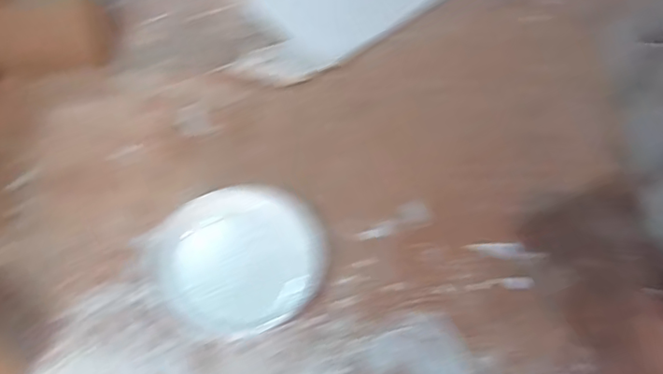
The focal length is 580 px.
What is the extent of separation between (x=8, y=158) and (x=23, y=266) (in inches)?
6.27

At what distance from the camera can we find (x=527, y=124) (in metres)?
0.785

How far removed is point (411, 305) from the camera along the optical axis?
2.137ft

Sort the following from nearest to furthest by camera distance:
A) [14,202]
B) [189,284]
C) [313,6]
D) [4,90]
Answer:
[189,284] → [14,202] → [4,90] → [313,6]

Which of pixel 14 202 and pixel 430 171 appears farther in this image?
pixel 430 171

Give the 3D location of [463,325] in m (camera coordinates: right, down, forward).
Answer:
(0.145, 0.152, 0.636)

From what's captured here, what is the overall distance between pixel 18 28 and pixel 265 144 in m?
0.347

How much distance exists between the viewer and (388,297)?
2.158 ft

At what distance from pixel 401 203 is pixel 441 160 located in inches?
3.32

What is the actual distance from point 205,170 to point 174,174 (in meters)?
0.040

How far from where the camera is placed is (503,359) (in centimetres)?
61.1

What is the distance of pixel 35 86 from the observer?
78.4 centimetres

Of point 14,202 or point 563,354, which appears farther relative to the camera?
point 14,202

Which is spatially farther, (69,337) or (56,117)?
(56,117)

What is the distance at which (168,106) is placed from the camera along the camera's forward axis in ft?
2.599

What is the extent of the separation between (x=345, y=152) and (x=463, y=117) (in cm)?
17.3

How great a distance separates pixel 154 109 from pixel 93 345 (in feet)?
1.063

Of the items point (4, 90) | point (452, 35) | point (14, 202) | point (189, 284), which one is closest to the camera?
point (189, 284)

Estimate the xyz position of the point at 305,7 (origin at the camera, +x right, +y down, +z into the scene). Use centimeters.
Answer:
(-4.4, -30.6, 99.5)

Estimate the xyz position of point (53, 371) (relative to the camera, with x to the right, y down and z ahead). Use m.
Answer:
(-0.283, 0.188, 0.593)

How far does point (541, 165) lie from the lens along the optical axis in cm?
75.9

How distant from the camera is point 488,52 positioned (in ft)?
2.730

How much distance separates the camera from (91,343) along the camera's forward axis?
613 mm
